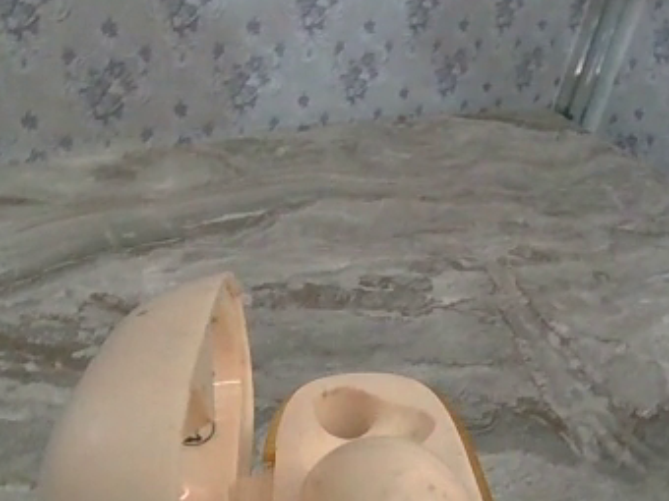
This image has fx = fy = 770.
Measured from the camera, the surface at (87, 232) is 19.0 in away.
From where the picture was taken, the surface at (510, 348) is about 18.0 in away.
In this image, the depth of the surface at (386, 486) is roughly 2.4 in.
The estimated depth of the surface at (134, 252) from the camera is 18.7 in.
The surface at (343, 274) sits 19.4 in from the camera.
The segment joining the surface at (386, 486) and the surface at (510, 348) has a length of 16.1 in.
The surface at (666, 313) lies at roughly 20.6 in from the camera.
The distance between the lens and the surface at (138, 264) is 18.3 in.
